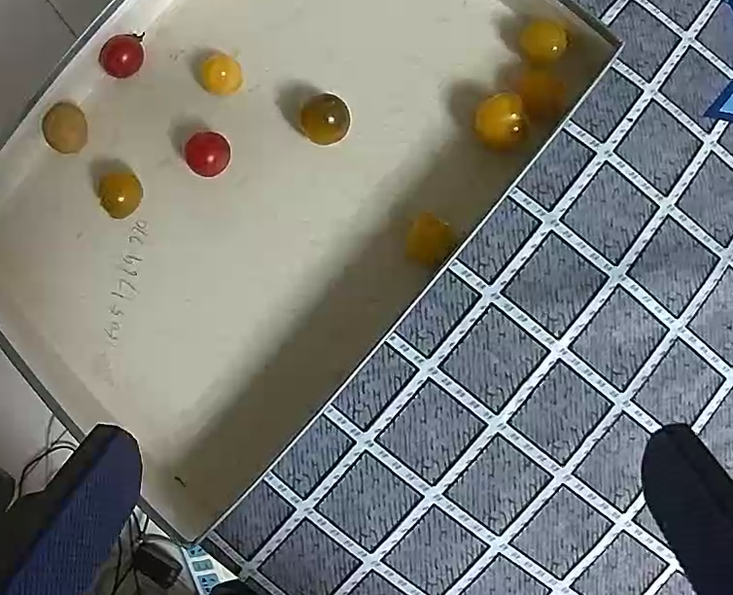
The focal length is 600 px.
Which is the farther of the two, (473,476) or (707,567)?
(473,476)

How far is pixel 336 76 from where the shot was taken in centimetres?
27.6

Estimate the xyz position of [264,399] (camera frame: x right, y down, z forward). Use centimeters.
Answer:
(-4.7, 4.7, 27.0)

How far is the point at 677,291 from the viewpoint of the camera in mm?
253

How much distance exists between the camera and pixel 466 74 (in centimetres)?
27.0

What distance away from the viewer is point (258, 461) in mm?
269

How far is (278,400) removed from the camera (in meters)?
0.269

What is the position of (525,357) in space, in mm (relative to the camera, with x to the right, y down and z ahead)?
(71, 27, 260)

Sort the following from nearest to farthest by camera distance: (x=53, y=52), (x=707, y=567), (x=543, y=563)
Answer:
(x=707, y=567) → (x=543, y=563) → (x=53, y=52)

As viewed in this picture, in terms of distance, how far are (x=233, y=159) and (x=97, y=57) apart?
9.9 cm

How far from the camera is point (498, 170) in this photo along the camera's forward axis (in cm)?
26.4

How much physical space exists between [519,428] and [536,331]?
0.146ft

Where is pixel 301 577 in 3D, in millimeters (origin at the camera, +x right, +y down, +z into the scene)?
(-32, 134, 264)

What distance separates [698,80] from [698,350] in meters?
0.138

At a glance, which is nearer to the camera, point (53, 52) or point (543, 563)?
point (543, 563)

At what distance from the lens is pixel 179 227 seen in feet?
0.910

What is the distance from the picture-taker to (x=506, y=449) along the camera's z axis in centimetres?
25.9

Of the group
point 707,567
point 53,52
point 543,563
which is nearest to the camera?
point 707,567

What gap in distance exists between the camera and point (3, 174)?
0.276m

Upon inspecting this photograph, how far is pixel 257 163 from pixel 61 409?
0.149m

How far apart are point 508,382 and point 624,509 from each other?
85mm

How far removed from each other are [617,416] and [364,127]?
0.587 feet
